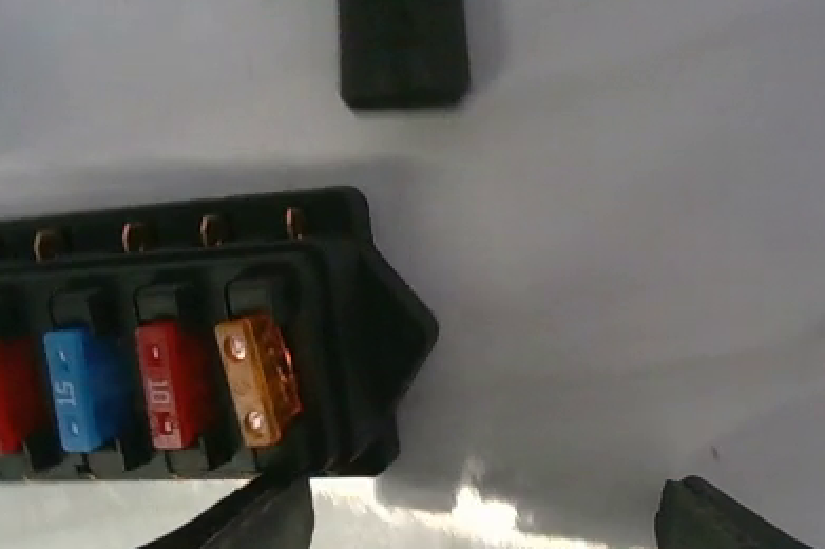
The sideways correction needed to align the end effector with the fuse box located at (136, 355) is 0.054 metres left.
